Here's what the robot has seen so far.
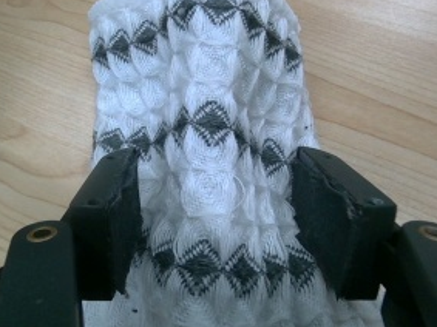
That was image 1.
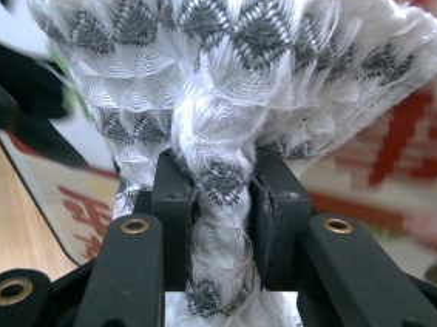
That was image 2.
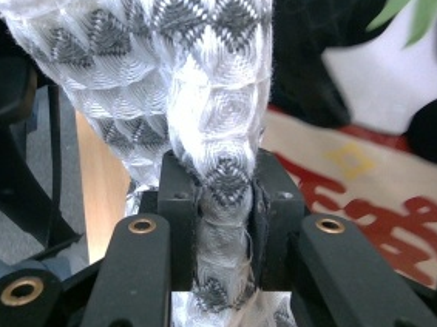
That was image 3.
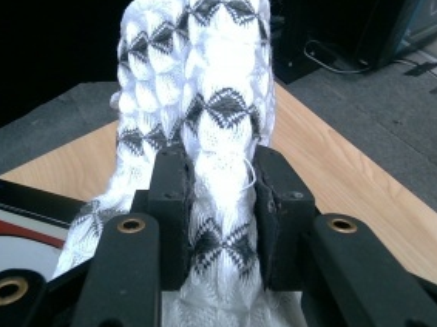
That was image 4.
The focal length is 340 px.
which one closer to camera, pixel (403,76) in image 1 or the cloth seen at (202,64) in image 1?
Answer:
cloth seen at (202,64) in image 1
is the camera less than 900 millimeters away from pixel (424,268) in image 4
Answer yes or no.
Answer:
Yes
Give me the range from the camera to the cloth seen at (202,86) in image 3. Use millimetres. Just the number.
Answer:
71
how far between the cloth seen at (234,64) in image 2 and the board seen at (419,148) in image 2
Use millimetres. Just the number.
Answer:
86
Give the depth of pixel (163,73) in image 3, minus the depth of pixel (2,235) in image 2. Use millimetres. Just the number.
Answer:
-259
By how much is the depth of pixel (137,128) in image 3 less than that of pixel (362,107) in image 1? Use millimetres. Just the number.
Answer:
36
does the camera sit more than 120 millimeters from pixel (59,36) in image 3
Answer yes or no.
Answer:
No
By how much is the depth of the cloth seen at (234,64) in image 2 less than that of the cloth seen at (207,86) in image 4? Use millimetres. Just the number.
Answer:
27
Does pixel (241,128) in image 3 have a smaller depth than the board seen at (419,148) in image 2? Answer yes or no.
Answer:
Yes
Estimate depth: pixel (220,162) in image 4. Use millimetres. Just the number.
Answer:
88
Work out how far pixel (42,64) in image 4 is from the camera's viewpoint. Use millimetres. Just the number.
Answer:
1154
